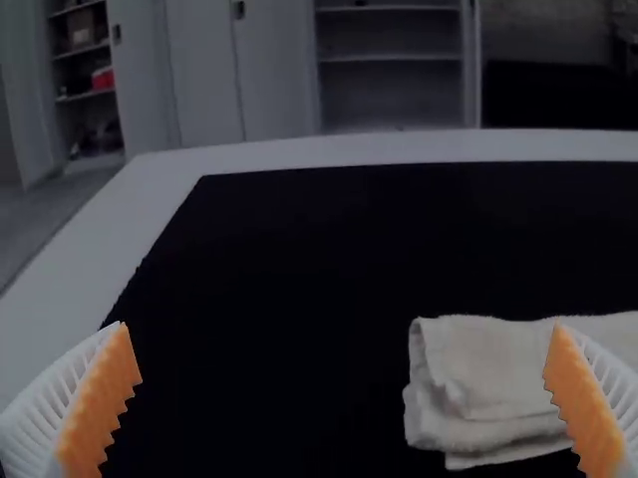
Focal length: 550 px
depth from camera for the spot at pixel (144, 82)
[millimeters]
3236 millimeters

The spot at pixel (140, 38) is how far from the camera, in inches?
121.5 inches

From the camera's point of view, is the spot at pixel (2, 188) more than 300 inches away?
No

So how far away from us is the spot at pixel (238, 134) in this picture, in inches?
142.2 inches

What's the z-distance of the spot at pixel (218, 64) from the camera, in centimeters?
338.8 centimeters

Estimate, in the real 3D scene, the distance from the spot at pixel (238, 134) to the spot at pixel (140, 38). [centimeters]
100.0 centimeters

